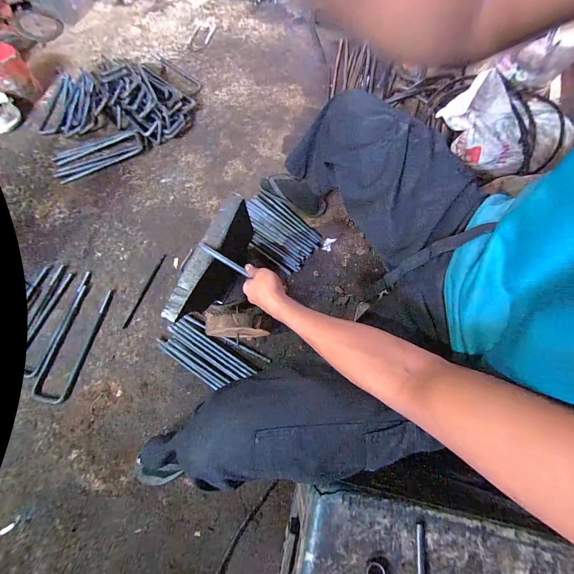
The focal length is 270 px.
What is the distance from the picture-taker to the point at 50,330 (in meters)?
0.891

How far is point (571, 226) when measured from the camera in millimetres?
208

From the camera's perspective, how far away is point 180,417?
2.577 feet

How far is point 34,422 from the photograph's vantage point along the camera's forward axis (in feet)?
2.608

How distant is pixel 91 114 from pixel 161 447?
137.9 cm

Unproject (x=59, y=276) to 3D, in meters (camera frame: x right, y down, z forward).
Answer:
(-0.803, -0.036, 0.960)

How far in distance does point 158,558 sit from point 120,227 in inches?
39.86

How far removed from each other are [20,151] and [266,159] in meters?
1.080

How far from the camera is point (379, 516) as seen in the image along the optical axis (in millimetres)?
400

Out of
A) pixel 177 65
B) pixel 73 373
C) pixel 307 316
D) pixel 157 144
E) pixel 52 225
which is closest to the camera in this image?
pixel 307 316

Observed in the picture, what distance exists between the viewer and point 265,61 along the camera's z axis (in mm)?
1303

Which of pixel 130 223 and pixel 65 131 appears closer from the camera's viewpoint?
pixel 130 223

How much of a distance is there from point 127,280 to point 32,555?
2.438ft

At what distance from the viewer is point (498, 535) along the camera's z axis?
393 mm

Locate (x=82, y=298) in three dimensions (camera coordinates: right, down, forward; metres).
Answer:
(-0.702, 0.038, 0.933)

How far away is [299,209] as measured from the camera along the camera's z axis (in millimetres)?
1002

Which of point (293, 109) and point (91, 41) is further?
point (91, 41)

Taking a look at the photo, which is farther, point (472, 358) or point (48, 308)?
point (48, 308)

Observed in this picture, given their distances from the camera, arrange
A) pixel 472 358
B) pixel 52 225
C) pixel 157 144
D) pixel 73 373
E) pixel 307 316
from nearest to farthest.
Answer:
pixel 472 358
pixel 307 316
pixel 73 373
pixel 52 225
pixel 157 144

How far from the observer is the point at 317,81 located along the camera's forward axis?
1.175 metres

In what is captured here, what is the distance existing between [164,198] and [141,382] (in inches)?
26.94

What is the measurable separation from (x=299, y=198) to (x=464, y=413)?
0.897 meters

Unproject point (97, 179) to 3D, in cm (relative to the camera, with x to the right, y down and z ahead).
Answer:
(-78.2, -44.4, 112.4)
